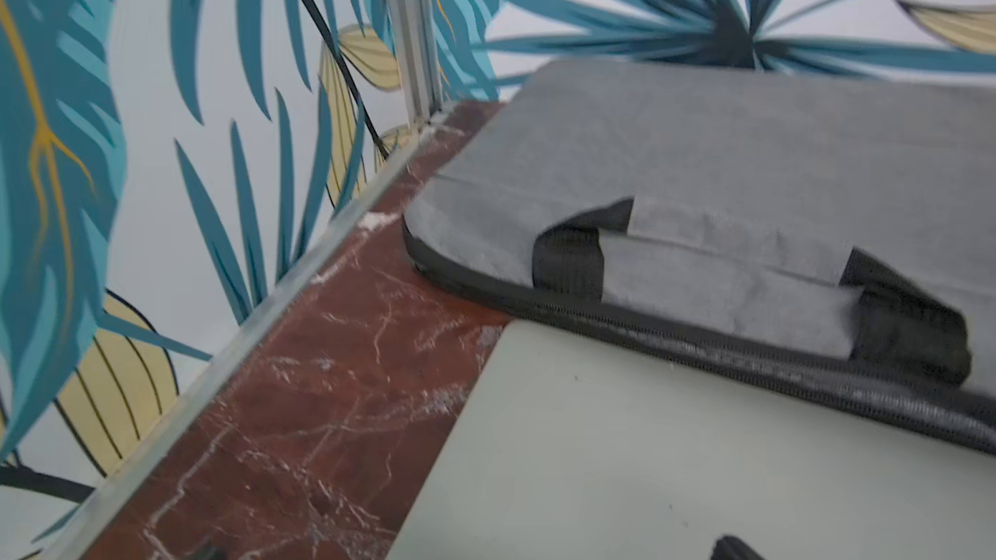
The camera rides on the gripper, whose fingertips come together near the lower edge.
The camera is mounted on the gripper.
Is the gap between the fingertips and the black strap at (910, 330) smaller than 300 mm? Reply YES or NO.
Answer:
YES
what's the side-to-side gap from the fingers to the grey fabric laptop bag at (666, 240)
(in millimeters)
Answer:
111 mm right
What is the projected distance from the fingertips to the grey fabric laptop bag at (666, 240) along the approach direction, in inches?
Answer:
7 in
